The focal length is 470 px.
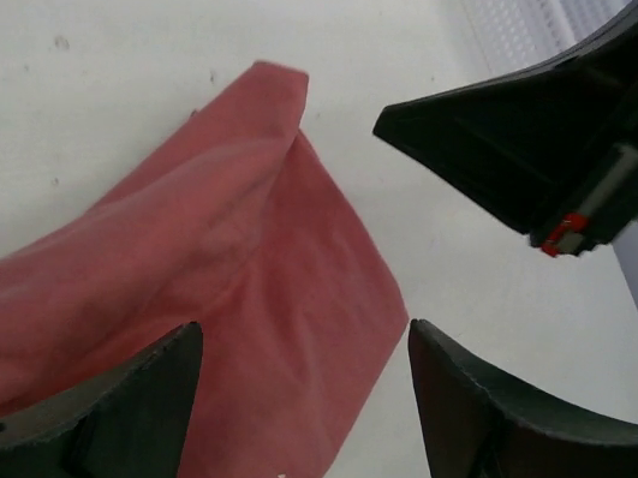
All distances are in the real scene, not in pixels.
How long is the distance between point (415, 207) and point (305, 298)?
17.8 centimetres

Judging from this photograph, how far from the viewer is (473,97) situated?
0.189 metres

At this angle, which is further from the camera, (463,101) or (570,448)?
(463,101)

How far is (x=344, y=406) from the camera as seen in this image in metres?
0.271

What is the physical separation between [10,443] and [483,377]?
8.2cm

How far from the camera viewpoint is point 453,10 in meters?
0.554

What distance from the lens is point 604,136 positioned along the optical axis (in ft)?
0.539

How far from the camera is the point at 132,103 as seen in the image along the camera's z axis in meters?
0.280

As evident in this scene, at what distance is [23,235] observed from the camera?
0.227 meters

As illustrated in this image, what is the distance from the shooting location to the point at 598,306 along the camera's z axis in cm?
57.5

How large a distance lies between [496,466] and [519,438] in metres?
0.011

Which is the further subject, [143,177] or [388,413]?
[388,413]

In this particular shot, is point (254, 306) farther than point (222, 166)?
Yes

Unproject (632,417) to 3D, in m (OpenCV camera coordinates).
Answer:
(0.385, 0.219, 0.553)

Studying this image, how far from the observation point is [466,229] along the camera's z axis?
0.448 meters

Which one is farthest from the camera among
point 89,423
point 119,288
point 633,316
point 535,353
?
point 633,316

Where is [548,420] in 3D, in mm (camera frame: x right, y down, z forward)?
(36, 29, 72)

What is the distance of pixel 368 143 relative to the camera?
1.300 ft

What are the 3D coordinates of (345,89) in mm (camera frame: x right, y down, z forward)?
(23, -126, 398)

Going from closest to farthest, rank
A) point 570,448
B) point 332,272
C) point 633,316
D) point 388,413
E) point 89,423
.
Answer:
point 570,448 → point 89,423 → point 332,272 → point 388,413 → point 633,316

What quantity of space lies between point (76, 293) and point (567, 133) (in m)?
0.191

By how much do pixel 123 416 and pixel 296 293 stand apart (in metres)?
0.180

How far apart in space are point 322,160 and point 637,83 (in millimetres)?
229
